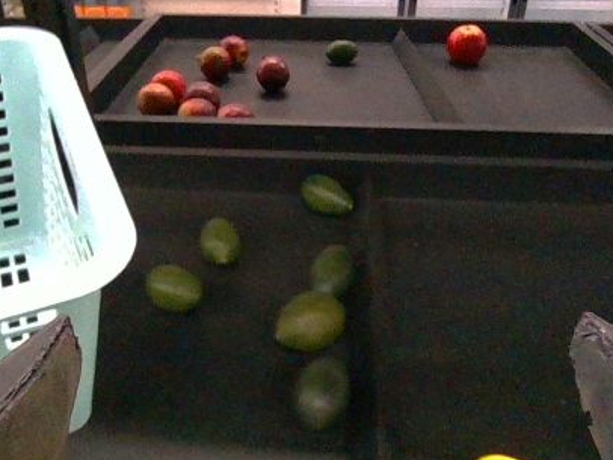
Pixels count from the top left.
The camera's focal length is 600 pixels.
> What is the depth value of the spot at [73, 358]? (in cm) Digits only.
9.8
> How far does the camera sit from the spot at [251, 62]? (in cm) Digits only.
105.9
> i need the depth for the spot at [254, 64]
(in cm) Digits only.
105.9
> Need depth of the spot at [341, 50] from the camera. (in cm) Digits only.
108.2
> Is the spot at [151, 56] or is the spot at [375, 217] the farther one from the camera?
spot at [151, 56]
